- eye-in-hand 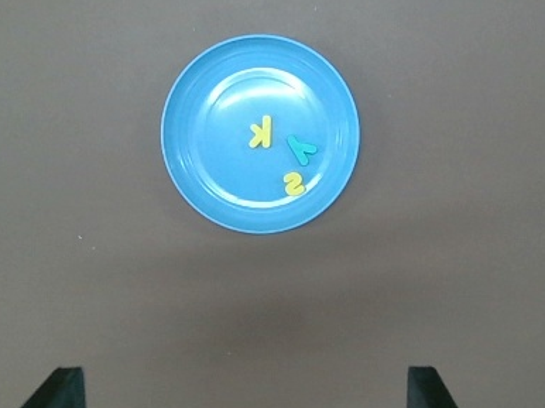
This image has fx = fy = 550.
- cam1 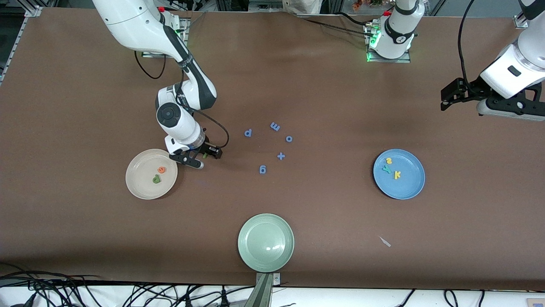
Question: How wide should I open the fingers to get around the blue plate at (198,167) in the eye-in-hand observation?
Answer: 7.8 inches.

